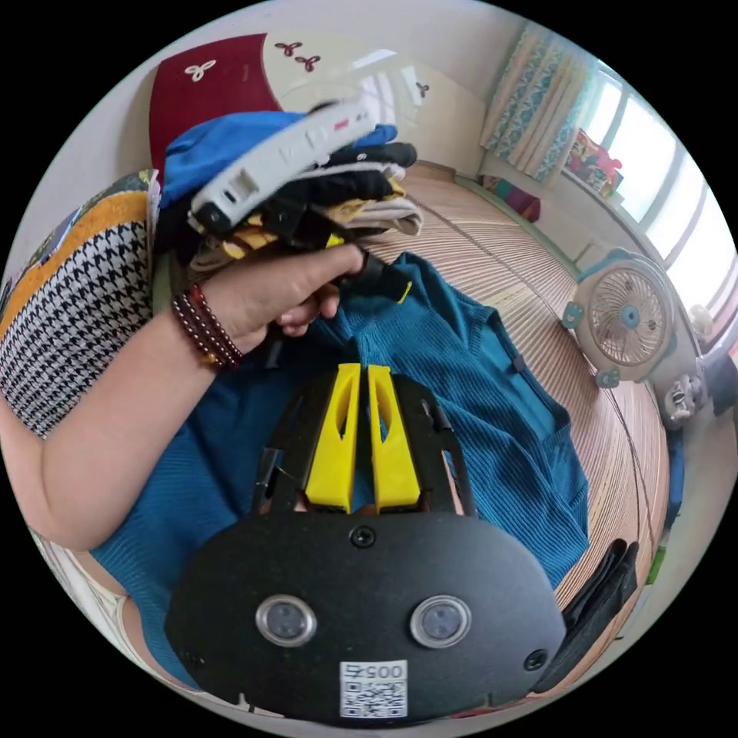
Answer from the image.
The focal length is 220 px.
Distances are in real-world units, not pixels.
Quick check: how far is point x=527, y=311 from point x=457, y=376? 10.7 in
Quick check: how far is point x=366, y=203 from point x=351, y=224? 1.6 in
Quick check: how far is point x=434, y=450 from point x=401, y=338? 6.8 in
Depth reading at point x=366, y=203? 10.2 in
